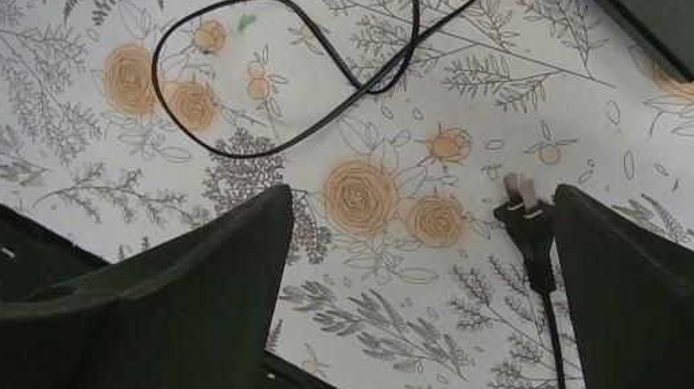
If I widen the canvas only on the side opposite where the black plug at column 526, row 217 lies relative to the gripper, do I extend the right or left edge?
left
Would you be wrong to say the black plug is in neither the centre nor the right of the picture?
yes
